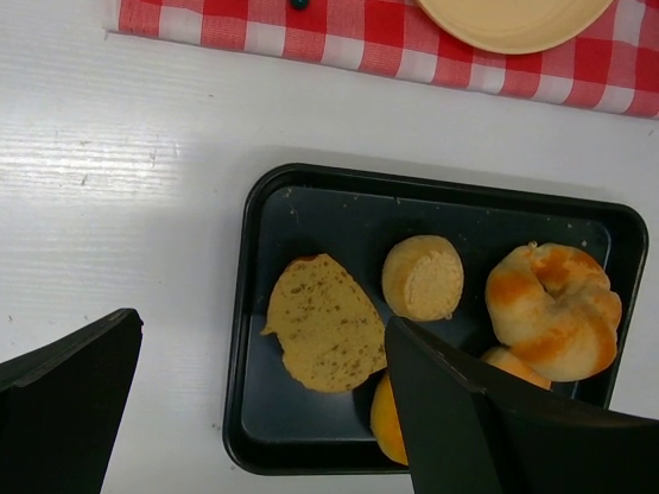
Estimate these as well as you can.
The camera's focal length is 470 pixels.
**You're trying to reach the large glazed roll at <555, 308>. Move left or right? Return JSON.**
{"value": "right"}

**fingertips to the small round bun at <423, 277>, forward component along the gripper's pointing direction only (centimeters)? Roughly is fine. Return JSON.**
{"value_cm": 13}

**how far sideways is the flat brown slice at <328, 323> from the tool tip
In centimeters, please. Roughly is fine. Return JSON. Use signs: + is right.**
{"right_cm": 4}

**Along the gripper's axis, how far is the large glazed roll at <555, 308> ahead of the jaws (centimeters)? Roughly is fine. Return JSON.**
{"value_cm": 12}

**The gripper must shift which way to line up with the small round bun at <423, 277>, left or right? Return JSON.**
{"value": "right"}

